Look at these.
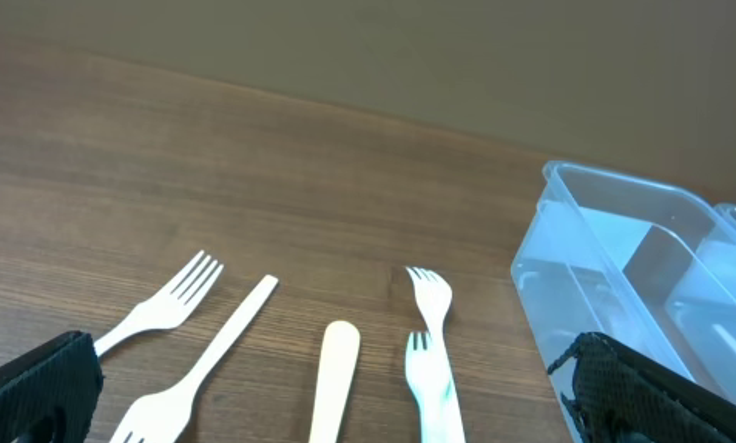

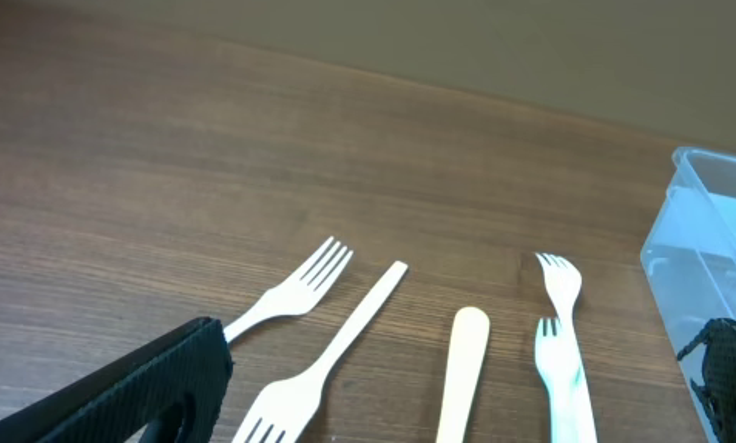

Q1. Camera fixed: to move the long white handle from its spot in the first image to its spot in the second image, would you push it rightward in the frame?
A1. Yes.

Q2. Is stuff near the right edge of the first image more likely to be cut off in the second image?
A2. Yes.

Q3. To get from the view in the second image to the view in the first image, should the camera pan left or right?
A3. Right.

